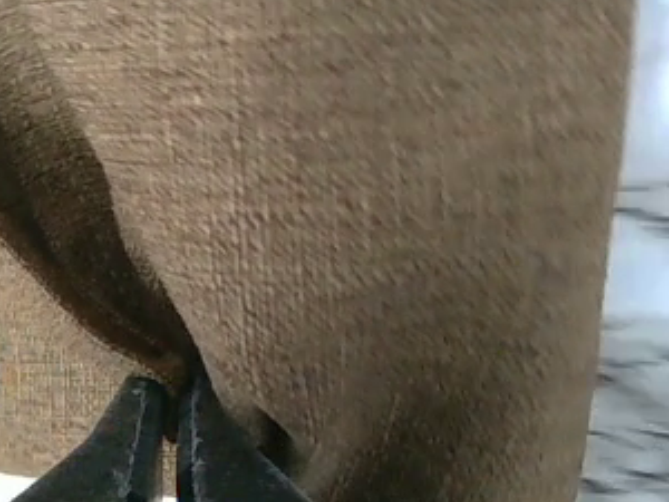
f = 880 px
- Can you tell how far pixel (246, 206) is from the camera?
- about 11.5 cm
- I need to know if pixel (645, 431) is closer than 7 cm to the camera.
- no
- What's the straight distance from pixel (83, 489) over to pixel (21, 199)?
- about 7.4 cm
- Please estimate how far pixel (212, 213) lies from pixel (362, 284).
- about 2.2 cm
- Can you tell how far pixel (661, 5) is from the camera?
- about 10.5 cm
